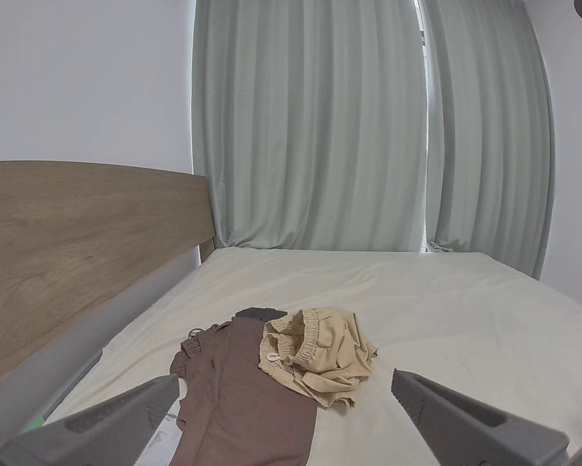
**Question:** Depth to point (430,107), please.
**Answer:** 1.304 meters

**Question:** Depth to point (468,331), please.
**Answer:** 0.537 meters

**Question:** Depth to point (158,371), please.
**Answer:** 0.385 meters

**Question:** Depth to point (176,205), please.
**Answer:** 0.991 meters

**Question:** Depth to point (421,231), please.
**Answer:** 1.463 meters

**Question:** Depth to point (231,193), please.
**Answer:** 1.418 meters

